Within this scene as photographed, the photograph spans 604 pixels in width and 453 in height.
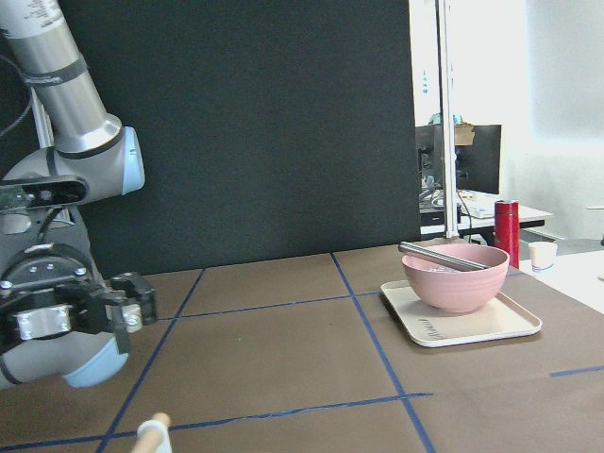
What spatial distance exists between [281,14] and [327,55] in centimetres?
17.0

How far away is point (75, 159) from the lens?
0.721 meters

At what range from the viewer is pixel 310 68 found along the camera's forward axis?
4.199ft

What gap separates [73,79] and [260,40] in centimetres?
70.2

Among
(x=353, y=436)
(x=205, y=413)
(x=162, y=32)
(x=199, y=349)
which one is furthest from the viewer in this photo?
(x=162, y=32)

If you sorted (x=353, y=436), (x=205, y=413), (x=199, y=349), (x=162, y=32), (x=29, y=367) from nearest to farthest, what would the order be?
(x=29, y=367) < (x=353, y=436) < (x=205, y=413) < (x=199, y=349) < (x=162, y=32)

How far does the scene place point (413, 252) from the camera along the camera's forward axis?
878mm

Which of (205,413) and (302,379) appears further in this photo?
(302,379)

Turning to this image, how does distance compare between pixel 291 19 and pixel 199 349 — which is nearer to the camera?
pixel 199 349

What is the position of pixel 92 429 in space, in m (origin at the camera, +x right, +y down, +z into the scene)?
(-0.287, 0.280, 0.594)

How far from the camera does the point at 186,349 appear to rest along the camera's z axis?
810mm

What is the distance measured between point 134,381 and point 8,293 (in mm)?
424

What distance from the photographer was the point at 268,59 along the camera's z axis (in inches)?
49.83

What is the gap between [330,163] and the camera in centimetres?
133.5

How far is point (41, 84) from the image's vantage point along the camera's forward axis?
2.133 feet

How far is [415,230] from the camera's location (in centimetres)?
140.3

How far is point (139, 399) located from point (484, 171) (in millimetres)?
1840

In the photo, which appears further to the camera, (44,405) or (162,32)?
(162,32)

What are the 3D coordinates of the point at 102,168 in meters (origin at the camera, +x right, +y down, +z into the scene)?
(-0.339, -0.096, 0.736)

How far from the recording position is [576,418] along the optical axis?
510 mm

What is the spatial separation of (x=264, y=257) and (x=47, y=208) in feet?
3.314

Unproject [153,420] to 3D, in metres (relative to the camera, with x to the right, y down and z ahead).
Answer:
(-0.114, 0.149, 0.331)

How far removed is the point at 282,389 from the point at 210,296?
1.608 ft
